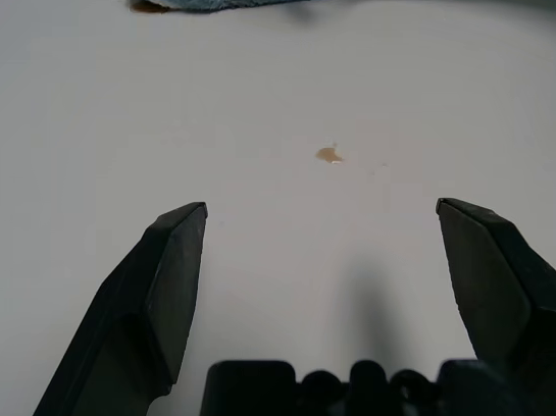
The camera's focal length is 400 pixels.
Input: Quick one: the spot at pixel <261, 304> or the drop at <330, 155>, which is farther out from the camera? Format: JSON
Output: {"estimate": "drop at <330, 155>"}
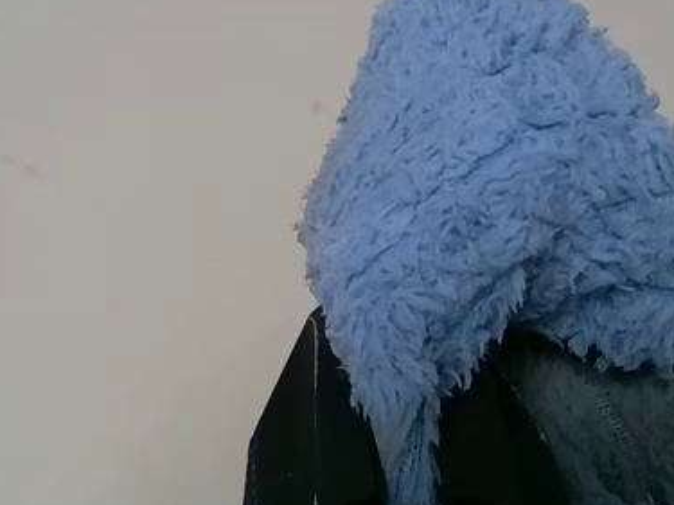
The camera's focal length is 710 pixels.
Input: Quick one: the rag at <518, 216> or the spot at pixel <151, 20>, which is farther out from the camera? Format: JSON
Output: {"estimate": "spot at pixel <151, 20>"}
